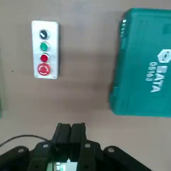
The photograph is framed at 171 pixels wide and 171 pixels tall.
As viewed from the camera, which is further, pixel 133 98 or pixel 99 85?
pixel 99 85

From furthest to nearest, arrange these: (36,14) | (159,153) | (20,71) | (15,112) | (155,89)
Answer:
(159,153) → (15,112) → (20,71) → (155,89) → (36,14)

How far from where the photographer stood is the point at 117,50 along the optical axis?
19.01 inches

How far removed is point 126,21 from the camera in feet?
1.33

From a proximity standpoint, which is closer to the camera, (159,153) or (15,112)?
(15,112)

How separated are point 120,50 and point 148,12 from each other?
0.12 metres

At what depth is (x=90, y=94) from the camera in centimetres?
54.4

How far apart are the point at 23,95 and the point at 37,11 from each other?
0.31 meters

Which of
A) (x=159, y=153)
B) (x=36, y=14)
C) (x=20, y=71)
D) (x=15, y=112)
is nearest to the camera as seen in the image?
(x=36, y=14)

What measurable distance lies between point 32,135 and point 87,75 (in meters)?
0.34

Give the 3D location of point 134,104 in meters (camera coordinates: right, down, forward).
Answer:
(0.170, 0.068, 0.484)

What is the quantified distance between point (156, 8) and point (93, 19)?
198 mm

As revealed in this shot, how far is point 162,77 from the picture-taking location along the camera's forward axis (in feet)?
1.48

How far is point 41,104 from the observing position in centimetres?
55.4

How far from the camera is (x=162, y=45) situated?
16.21 inches

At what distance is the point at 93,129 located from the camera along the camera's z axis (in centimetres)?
61.2

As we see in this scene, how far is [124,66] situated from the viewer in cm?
43.3

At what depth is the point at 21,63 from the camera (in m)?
0.49

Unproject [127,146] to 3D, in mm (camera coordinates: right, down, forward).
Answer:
(199, 290, 658)

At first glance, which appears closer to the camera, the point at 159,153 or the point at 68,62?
the point at 68,62

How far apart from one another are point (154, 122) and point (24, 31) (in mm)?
628

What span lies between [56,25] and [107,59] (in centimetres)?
20.8

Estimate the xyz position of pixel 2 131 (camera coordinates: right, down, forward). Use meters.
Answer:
(-0.374, 0.209, 0.598)
